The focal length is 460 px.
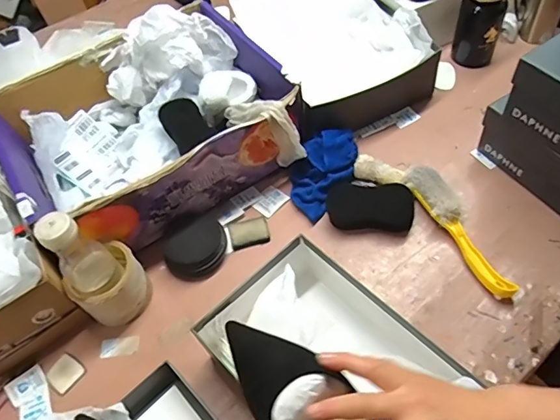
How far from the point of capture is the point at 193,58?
718 millimetres

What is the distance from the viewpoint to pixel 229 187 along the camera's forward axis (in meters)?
0.713

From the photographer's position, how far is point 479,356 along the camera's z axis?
21.46 inches

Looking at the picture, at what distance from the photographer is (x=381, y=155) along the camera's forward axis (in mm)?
753

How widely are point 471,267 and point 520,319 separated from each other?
0.089 metres

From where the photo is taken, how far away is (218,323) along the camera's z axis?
0.546 metres

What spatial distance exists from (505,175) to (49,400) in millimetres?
710

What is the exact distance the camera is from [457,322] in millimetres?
574

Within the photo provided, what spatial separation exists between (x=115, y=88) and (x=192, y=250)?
31.3 centimetres

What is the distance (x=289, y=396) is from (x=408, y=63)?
57.7cm

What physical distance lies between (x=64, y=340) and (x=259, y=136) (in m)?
0.383

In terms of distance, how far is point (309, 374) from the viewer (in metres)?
0.392

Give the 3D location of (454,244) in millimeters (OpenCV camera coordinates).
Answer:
(247, 49, 636)

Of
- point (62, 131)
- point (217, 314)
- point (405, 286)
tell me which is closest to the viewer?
point (217, 314)

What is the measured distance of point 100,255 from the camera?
0.581 m

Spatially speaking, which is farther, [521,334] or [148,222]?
[148,222]

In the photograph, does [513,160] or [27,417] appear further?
[513,160]

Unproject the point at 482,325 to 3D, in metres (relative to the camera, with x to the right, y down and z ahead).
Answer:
(0.256, 0.146, 0.569)

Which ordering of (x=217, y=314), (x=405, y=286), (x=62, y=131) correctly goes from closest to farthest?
1. (x=217, y=314)
2. (x=405, y=286)
3. (x=62, y=131)

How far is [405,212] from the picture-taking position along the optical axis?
0.663m

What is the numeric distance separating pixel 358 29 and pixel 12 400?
2.531ft

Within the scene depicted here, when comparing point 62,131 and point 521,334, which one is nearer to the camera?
point 521,334

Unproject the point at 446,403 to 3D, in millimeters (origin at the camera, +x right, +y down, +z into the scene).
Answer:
(133, 155, 360)
